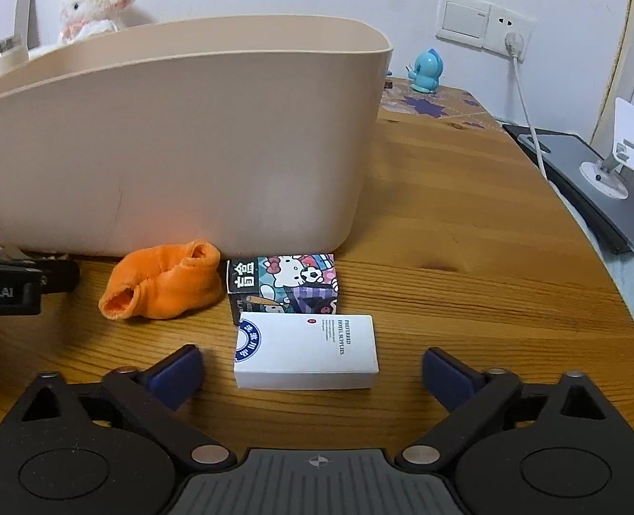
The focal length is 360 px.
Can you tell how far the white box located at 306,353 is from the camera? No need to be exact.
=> 15 cm
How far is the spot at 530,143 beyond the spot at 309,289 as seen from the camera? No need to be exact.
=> 32 cm
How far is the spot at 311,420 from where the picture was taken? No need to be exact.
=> 14 cm
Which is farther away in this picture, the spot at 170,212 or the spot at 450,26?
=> the spot at 450,26
